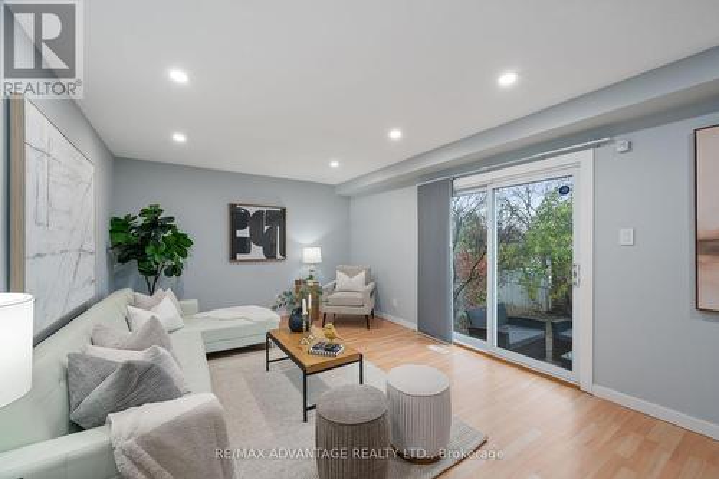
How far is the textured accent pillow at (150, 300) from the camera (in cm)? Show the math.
Opposite edges: (132, 299), (165, 296)
Actual size ≈ 33.5 cm
Size in pixels = √((165 − 132)² + (299 − 296)²) = 33 px
Focal length ≈ 290 px
Depth = focal length × actual size / size in pixels = 290 × 33.5 / 33 = 294.4 cm
